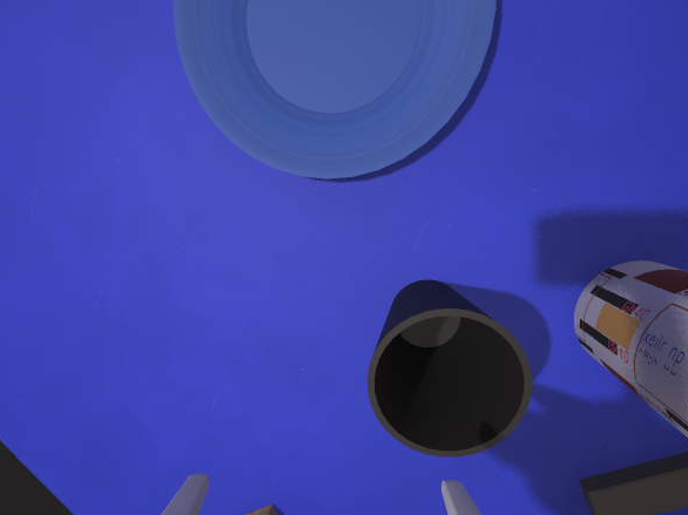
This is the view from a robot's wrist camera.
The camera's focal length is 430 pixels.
State the lateral offset of the block at pixel (649, 488) with respect to the gripper tips. Measure in metres. A rough figure will do. Tell me briefly.
Roughly 0.20 m to the right for the block at pixel (649, 488).
Horizontal alignment with the can at pixel (654, 339) requires moving which way, left or right? Tell me briefly.
Easy: right.
The plate at pixel (331, 74) — how far ahead of the fingertips along the approach axis? Measure in metres. A rough figure will do. Tell me briefly.
Still 0.16 m.
Robot, how far are your fingertips from the cup at pixel (446, 373)? Measure in metres. A rough figure will do. Tell me briefly.
Around 0.12 m to the cup at pixel (446, 373).
Seen from my wrist camera, is the plate at pixel (331, 74) above or below my line, and how far? Measure in metres. A rough figure will do. Tell me briefly.
Moving 0.14 m up aligns it.
